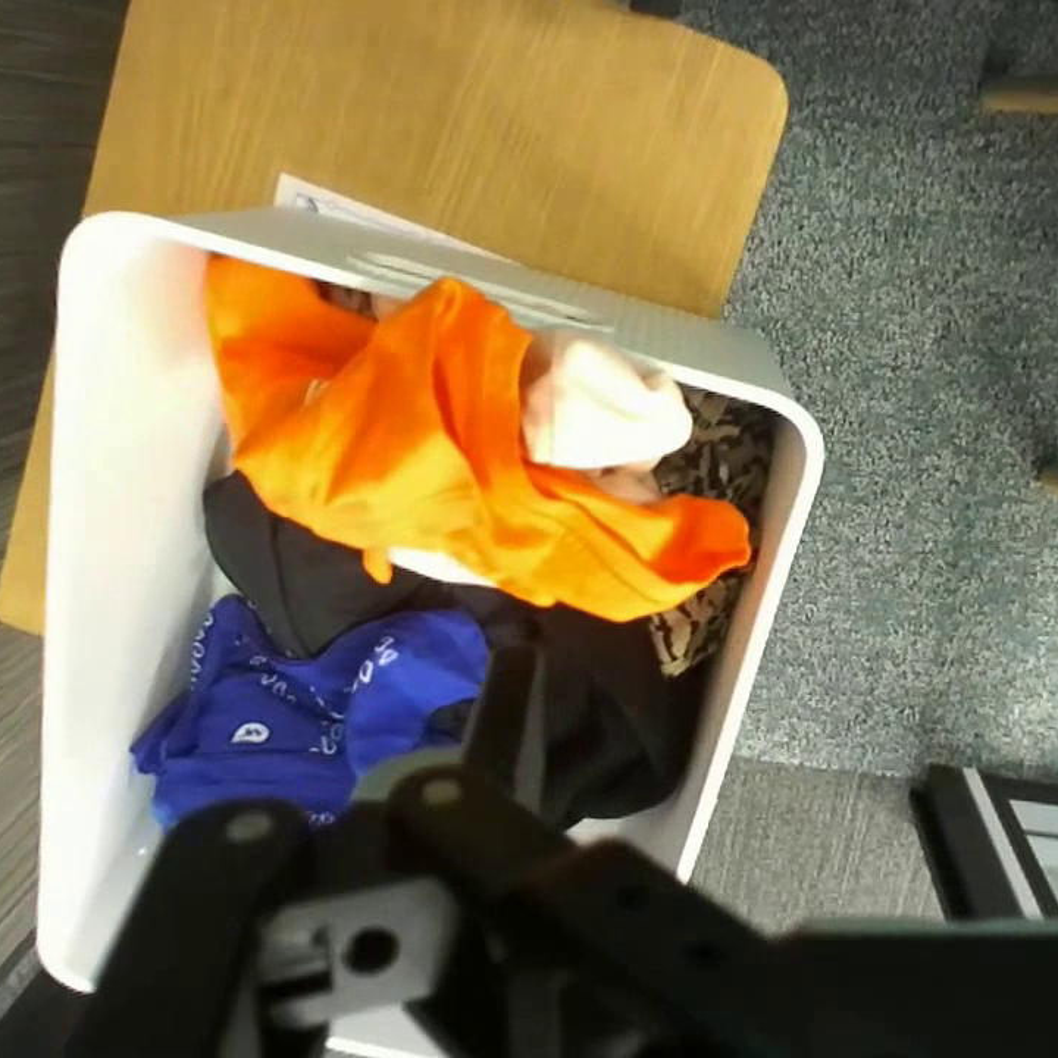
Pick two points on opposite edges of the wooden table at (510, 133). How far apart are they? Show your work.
Actual size ≈ 32.4 cm
Opposite edges: (118, 68), (767, 176)
Size in the image = sqrt((767 - 118)^2 + (176 - 68)^2) = 658 px
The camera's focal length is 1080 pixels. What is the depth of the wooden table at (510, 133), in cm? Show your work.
Depth = focal length * actual size / size in the image = 1080 * 32.4 / 658 = 53.2 cm
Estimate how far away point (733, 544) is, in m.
0.40
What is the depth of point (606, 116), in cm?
51.2
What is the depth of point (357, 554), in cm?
50.9
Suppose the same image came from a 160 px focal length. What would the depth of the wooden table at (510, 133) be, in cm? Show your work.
Depth = focal length * actual size / size in the image = 160 * 32.4 / 658 = 7.9 cm
